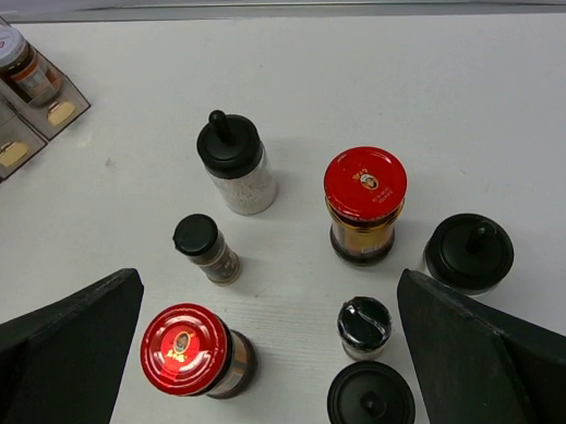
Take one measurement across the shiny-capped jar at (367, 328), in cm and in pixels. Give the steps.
Physical size: about 3.9 cm
Edges: (338, 328), (390, 328)
Size in the image = 390 - 338 = 52 px
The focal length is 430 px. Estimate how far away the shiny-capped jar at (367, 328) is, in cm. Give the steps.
Depth = focal length * physical size / size in the image = 430 * 3.9 / 52 = 32.2 cm
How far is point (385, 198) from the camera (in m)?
0.333
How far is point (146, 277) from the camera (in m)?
0.487
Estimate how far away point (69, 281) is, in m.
0.502
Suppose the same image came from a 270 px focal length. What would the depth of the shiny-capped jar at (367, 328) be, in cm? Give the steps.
Depth = focal length * physical size / size in the image = 270 * 3.9 / 52 = 20.2 cm
